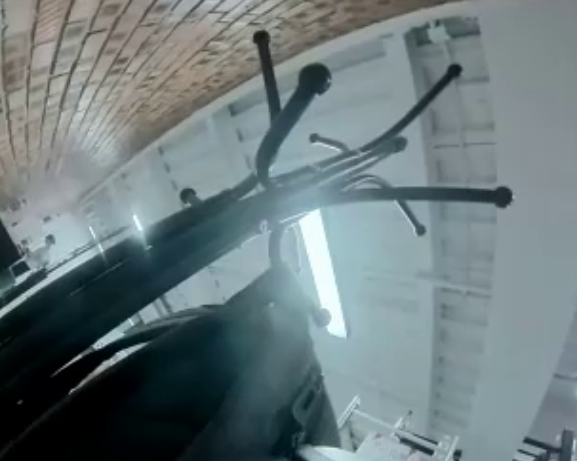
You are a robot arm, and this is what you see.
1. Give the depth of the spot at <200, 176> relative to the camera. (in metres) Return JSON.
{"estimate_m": 3.11}
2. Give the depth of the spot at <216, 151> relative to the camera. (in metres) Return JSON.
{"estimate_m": 2.78}
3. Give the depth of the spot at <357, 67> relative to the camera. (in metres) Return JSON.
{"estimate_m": 1.72}
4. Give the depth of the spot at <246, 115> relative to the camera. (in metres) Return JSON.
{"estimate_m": 2.42}
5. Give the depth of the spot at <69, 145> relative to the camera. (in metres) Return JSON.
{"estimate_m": 1.33}
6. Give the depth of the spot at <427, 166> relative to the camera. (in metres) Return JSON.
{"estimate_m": 1.56}
